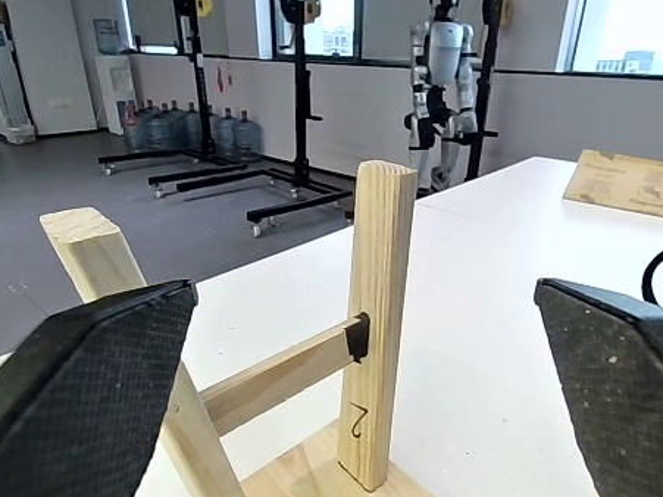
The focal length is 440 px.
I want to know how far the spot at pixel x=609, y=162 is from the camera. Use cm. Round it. 92
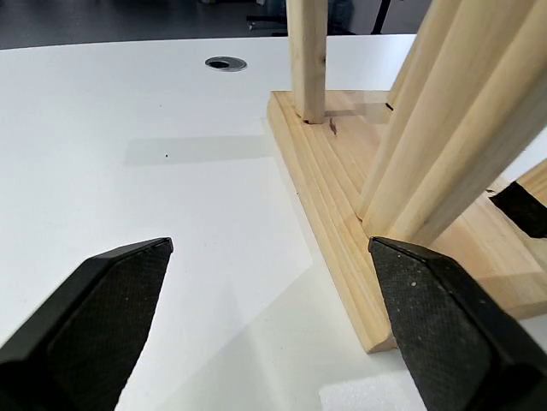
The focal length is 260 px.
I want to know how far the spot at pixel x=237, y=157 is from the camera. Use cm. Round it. 23
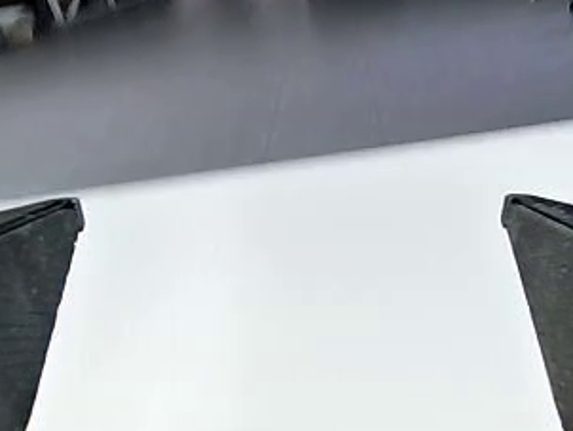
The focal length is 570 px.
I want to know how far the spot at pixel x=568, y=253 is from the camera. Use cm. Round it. 8
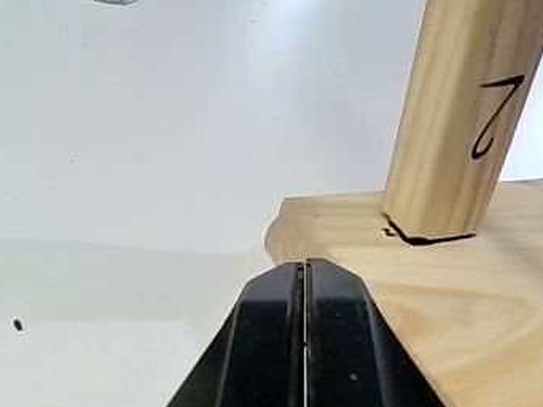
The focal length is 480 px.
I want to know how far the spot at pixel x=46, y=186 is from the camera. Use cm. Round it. 17
